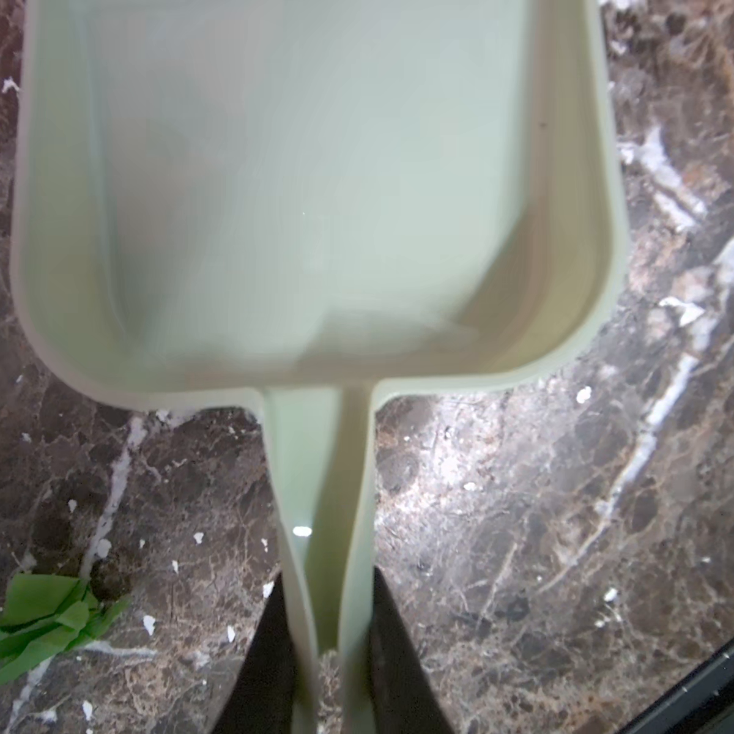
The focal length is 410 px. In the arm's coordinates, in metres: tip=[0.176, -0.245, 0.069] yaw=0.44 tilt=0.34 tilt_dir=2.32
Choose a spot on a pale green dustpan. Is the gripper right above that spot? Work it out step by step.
Pale green dustpan: pixel (397, 164)
Spot straight below the gripper: (344, 476)
Gap right in the picture ≈ 0.016 m
Gap up in the picture ≈ 0.095 m
Picture right, in the arm's axes = (cos(yaw), sin(yaw)) = (cos(0.44), sin(0.44)) = (0.905, 0.426)
Picture up, in the arm's axes = (-sin(yaw), cos(yaw)) = (-0.426, 0.905)
Move = gap right × picture right + gap up × picture up = 0.016 × (0.905, 0.426) + 0.095 × (-0.426, 0.905) = (-0.026, 0.093) m
Target = tip + move = (0.176, -0.245) + (-0.026, 0.093) = (0.150, -0.152) m
Length of the move = √((-0.026)² + 0.093²) = 0.097 m
Lined up (within 0.02 m)? 0.097 ≥ 0.02, so no
